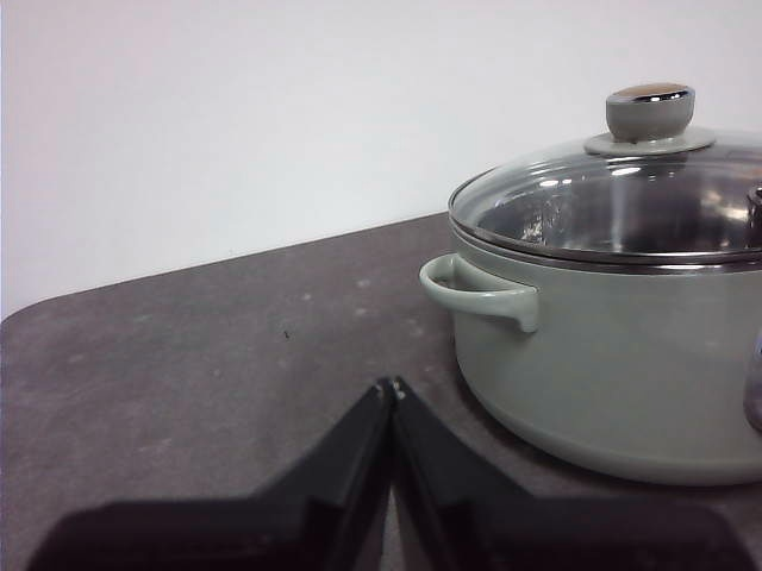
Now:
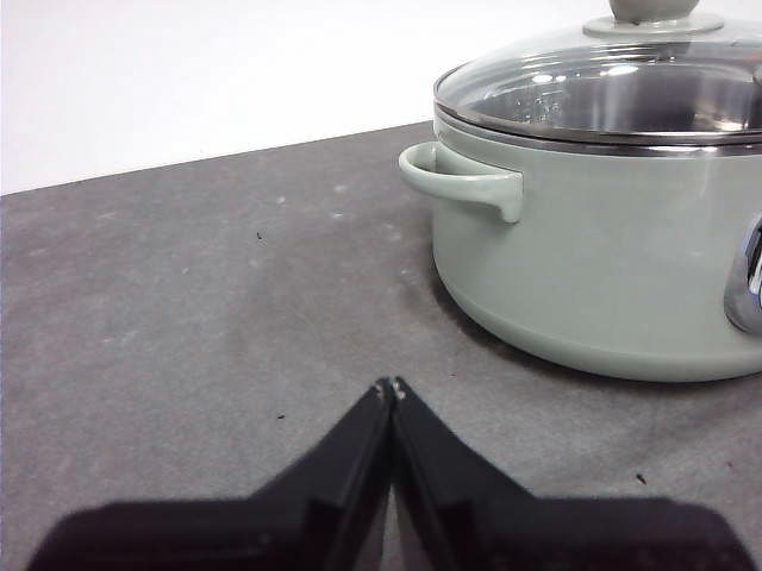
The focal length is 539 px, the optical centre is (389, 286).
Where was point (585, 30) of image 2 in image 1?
[586, 149]
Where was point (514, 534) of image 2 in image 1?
on the gripper
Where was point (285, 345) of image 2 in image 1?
hidden
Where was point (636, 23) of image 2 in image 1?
[634, 142]
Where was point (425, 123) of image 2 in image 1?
[441, 214]
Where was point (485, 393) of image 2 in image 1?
hidden
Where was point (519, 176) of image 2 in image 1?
[534, 291]
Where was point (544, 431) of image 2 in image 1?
hidden
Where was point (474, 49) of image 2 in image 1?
[484, 145]
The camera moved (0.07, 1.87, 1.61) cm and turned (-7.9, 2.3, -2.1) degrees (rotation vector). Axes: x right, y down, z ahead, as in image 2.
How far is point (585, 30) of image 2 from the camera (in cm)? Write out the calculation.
Same point in image 1: (586, 149)
Lens distortion: small
Without the rotation = (586, 149) rotated by (7.9, -2.3, 2.1) degrees = (576, 76)
Shift in y = 76 - 30 = 46 px
Pixels from centre = 76 - 286 = -210 px
Depth = (focal length * move down - pixels from centre * move ahead) / shift = (539 * 1.87 - (-210) * 1.61) / 46 = (1007.93 - (-338.1)) / 46 = 1346.03 / 46 = 29.3 cm
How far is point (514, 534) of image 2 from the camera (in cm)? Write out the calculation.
Same point in image 1: it moves with the camera, so can't triangulate
Depth by eye: about 5.3 cm
